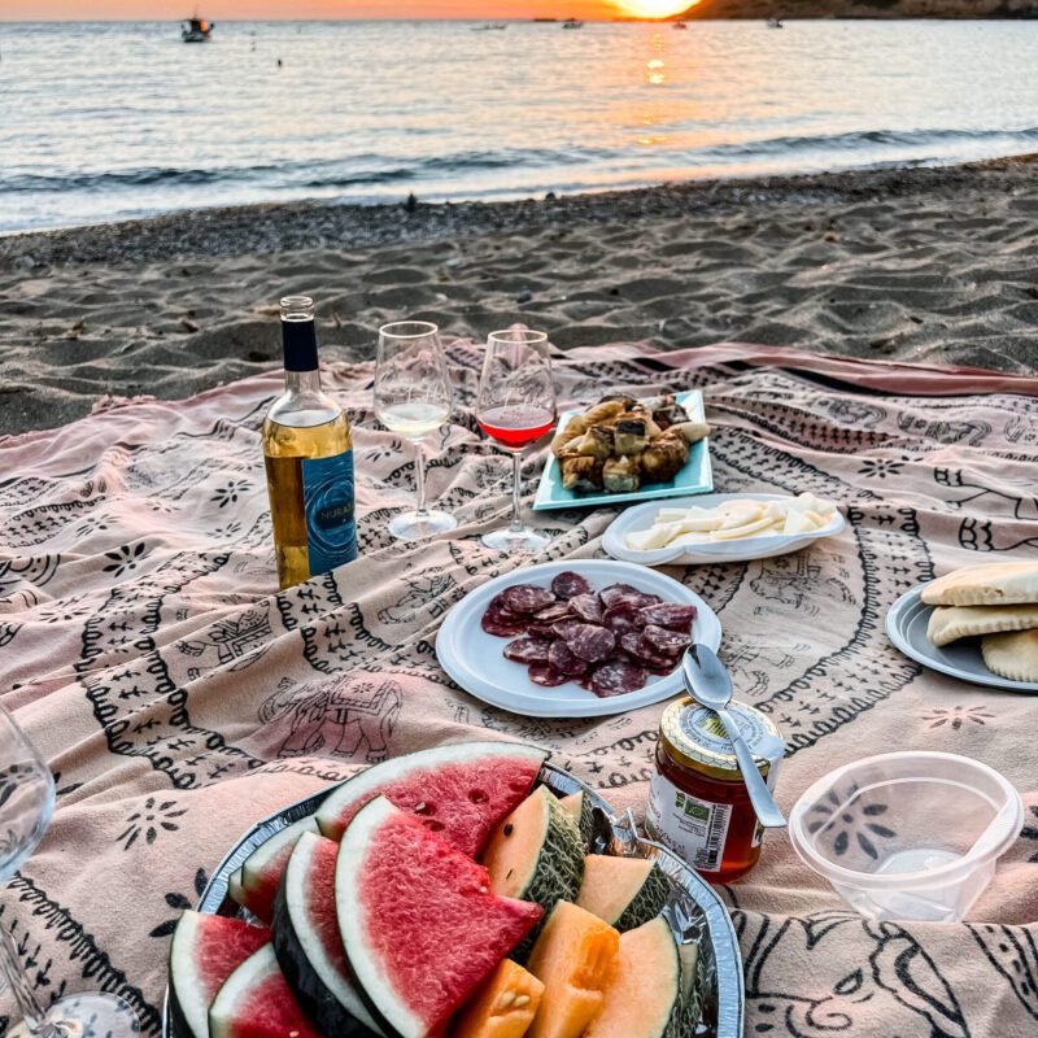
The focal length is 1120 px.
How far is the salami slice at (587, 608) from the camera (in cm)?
95.5
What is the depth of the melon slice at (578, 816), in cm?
64.5
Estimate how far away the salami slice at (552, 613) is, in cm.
96.1
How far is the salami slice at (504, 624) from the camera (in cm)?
97.1
